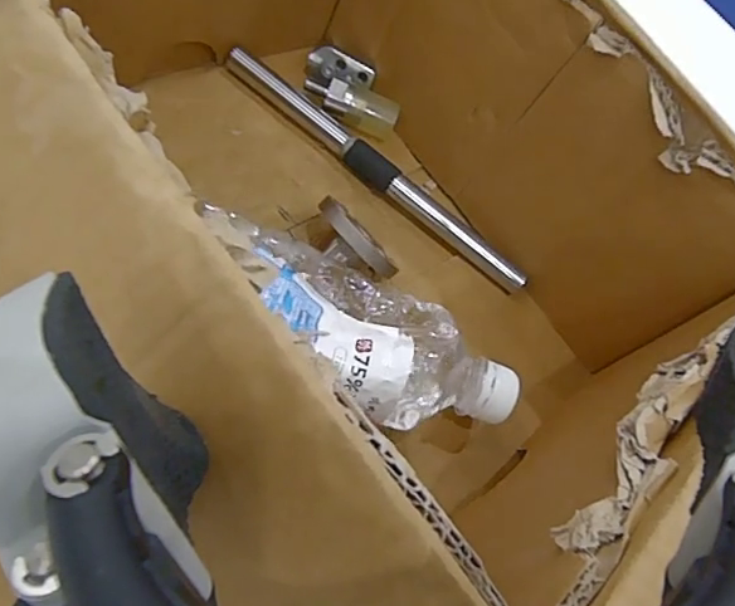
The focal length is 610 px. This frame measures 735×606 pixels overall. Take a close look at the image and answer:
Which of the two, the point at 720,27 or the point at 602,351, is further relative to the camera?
the point at 720,27

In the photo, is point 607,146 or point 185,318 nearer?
point 185,318

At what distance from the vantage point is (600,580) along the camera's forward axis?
139mm

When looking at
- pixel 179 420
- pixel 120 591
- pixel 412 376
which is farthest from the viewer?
pixel 412 376

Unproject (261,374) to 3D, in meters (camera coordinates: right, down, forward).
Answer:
(-0.022, 0.015, 0.130)

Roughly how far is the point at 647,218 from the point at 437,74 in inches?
5.97

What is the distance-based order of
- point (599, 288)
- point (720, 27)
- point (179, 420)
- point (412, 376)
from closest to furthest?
point (179, 420), point (412, 376), point (599, 288), point (720, 27)

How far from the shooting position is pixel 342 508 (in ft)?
0.414

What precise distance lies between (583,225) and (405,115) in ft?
0.455

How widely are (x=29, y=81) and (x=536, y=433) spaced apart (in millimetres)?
271

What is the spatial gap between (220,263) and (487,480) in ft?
0.707

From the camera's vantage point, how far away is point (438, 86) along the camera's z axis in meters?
0.361

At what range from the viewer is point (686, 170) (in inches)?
10.64

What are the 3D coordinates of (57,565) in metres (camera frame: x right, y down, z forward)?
(-0.036, 0.031, 0.074)

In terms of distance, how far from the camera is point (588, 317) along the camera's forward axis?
34.6 cm

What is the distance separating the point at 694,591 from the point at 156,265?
0.117m

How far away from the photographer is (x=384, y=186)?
0.366m

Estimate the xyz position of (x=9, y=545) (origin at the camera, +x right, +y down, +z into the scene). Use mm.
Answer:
(-46, 31, 81)

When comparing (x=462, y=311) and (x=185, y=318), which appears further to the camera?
(x=462, y=311)

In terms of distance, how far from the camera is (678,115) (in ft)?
0.866

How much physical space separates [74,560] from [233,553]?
0.069 m

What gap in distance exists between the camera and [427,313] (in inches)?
11.65

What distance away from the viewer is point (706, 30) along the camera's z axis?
684 mm
